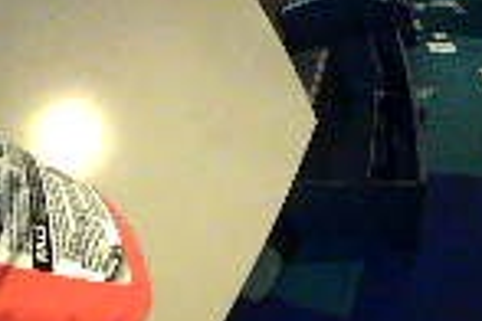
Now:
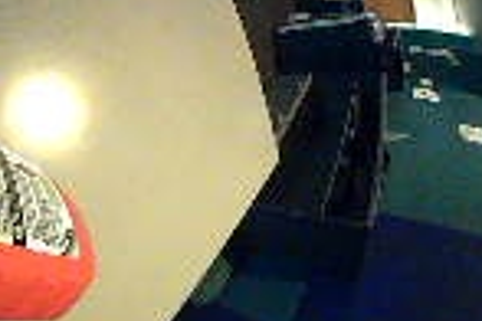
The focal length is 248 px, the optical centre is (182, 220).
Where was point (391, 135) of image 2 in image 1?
[418, 92]
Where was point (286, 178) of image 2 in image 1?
[322, 153]
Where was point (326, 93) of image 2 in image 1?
[345, 62]
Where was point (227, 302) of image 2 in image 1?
[282, 293]
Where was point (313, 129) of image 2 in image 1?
[339, 99]
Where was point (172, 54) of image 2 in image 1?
[183, 12]
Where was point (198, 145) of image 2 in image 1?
[231, 104]
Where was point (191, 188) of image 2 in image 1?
[232, 151]
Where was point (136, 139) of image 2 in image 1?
[161, 97]
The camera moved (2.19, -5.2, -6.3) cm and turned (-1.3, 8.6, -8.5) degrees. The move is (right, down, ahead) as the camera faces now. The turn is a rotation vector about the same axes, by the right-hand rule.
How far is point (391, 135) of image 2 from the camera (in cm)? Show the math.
Same point in image 1: (418, 92)
Lens distortion: too large to triangulate
Estimated depth ≈ 159.2 cm
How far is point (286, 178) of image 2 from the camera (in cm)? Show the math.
Same point in image 1: (322, 153)
Lens distortion: too large to triangulate
Estimated depth ≈ 158.0 cm
